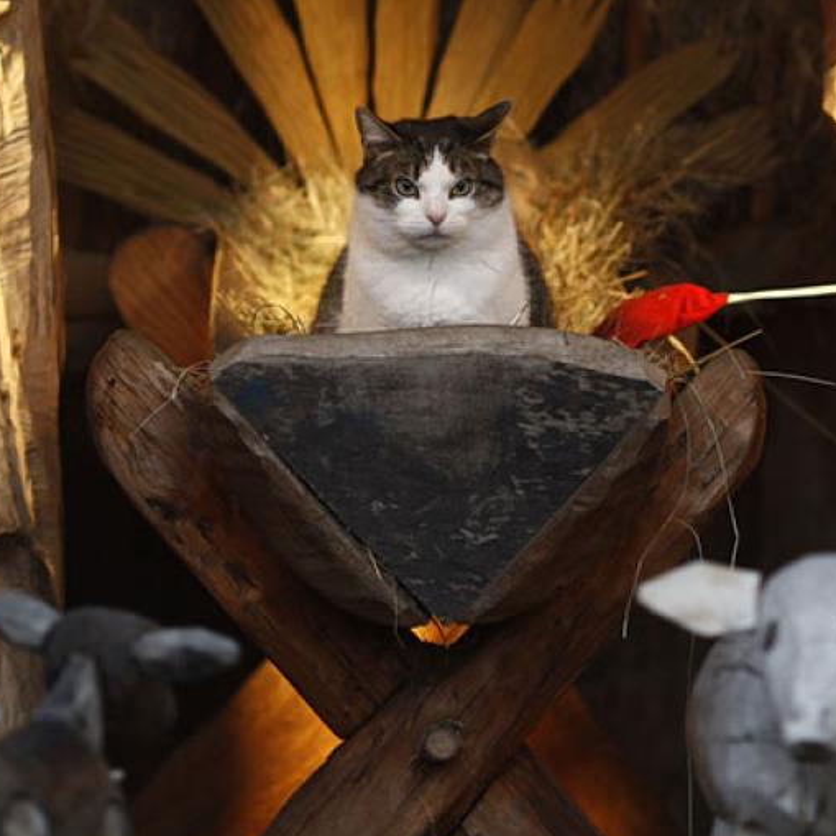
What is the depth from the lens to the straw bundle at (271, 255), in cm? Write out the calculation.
Edge pixels: (284, 169), (283, 334)
Real size across the line of sight ≈ 28.8 cm
Size in the image = √((284 − 283)² + (334 − 169)²) = 165 px
Focal length ≈ 2800 px
Depth = focal length × real size ÷ size in the image = 2800 × 28.8 ÷ 165 = 488.7 cm
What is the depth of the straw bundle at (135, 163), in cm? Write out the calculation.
Edge pixels: (57, 130), (227, 215)
Real size across the line of sight ≈ 34.6 cm
Size in the image = √((227 − 57)² + (215 − 130)²) = 190 px
Depth = focal length × real size ÷ size in the image = 2800 × 34.6 ÷ 190 = 509.9 cm
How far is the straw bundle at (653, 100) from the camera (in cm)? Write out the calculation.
Edge pixels: (559, 147), (723, 40)
Real size across the line of sight ≈ 35.6 cm
Size in the image = √((723 − 559)² + (147 − 40)²) = 196 px
Depth = focal length × real size ÷ size in the image = 2800 × 35.6 ÷ 196 = 508.6 cm
